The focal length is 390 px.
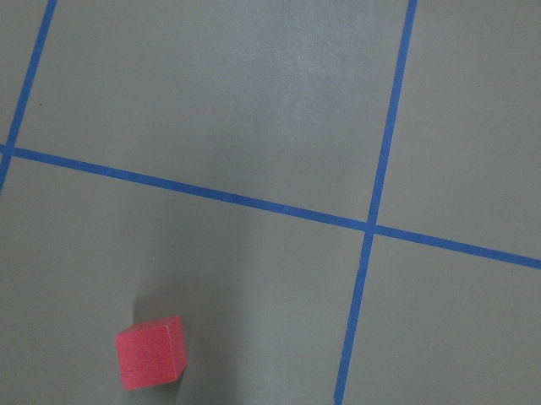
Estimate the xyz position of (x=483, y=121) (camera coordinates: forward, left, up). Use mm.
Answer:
(436, -239, 89)

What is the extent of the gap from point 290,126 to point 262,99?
0.044 metres

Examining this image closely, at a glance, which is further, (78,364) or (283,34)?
(283,34)

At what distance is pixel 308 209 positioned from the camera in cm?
41.9

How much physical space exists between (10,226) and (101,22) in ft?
0.800

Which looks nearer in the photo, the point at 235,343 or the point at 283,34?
the point at 235,343

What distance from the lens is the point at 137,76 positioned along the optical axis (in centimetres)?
43.1

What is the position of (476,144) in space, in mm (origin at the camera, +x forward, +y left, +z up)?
(433, -228, 63)

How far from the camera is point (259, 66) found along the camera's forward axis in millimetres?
437

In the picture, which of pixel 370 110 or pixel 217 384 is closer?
pixel 217 384

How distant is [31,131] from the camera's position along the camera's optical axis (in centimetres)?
41.9

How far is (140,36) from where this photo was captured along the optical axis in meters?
0.436

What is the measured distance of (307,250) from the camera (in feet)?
1.357

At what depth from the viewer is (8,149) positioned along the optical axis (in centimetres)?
41.6

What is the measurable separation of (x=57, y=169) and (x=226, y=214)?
187 mm

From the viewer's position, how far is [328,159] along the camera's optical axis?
0.426 m

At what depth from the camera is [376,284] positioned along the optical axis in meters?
0.411

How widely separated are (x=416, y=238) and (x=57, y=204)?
38.2 centimetres

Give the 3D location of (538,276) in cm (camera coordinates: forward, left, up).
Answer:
(41.7, -28.7, -8.1)

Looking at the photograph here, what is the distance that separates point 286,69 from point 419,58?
0.501ft

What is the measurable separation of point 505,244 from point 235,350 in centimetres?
31.0
